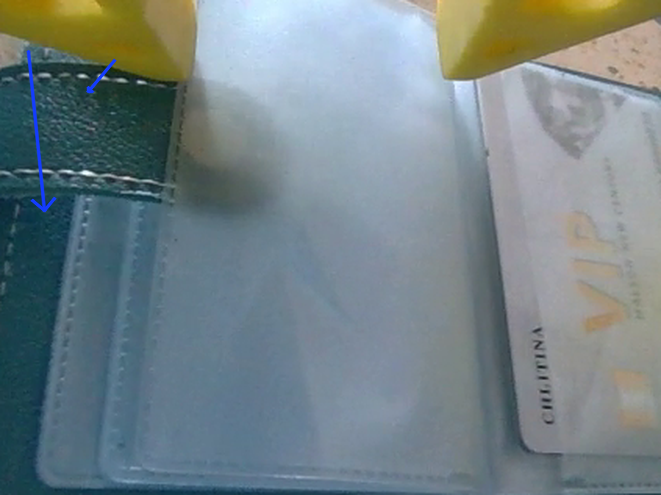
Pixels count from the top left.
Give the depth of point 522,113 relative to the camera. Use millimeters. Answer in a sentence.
I'd say 138 mm.
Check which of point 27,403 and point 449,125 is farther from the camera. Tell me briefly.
Point 449,125.
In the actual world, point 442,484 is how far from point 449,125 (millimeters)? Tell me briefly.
roughly 70 mm
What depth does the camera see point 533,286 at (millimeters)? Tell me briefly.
About 118 mm from the camera.
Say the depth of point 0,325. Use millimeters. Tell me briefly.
Somewhere near 84 mm.
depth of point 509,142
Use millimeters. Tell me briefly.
133 mm.
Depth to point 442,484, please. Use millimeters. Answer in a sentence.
It's about 97 mm away.
